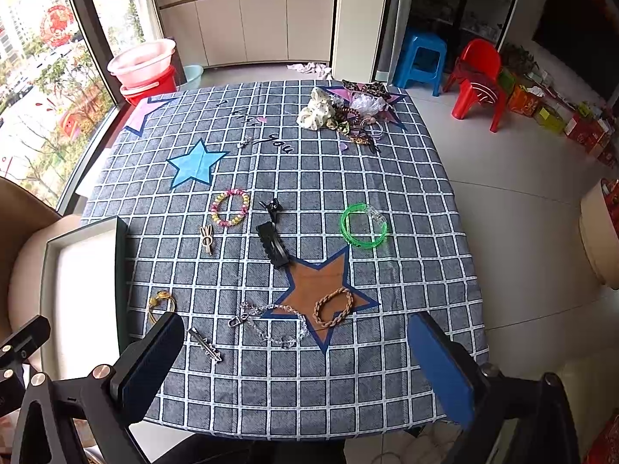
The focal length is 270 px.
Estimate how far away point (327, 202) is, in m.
0.440
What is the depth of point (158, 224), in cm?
42.5
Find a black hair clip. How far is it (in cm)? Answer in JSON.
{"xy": [274, 247], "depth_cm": 40.2}
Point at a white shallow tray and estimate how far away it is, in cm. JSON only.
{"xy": [82, 278], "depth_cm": 37.2}
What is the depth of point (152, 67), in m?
1.004
